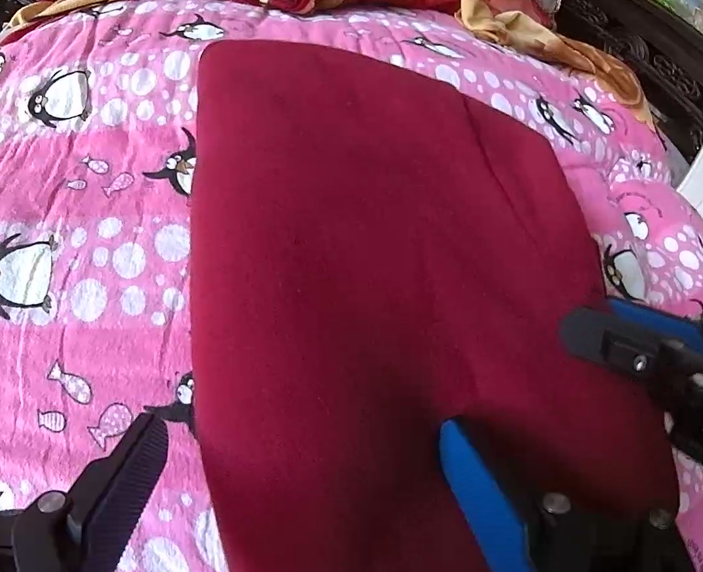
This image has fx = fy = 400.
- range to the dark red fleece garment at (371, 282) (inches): 4.7
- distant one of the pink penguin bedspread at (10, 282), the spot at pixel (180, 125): spot at pixel (180, 125)
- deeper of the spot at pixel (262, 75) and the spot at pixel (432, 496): spot at pixel (262, 75)
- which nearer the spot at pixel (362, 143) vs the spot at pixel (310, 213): spot at pixel (310, 213)
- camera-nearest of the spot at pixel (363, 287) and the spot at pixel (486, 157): spot at pixel (363, 287)
